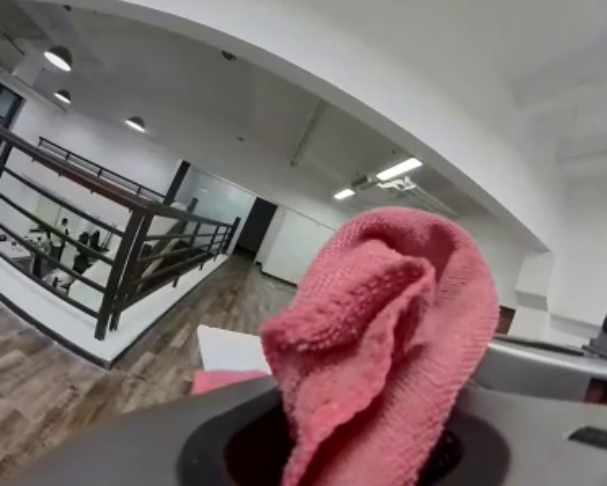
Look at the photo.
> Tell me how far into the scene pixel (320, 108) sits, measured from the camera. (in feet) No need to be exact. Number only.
12
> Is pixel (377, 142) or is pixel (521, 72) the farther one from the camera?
pixel (377, 142)
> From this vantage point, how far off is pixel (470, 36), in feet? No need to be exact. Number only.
5
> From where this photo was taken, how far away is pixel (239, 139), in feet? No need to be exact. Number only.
19
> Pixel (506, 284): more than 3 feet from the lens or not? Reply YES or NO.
YES
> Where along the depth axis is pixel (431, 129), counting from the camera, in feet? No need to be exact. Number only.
5
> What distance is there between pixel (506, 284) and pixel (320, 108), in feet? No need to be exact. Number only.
13
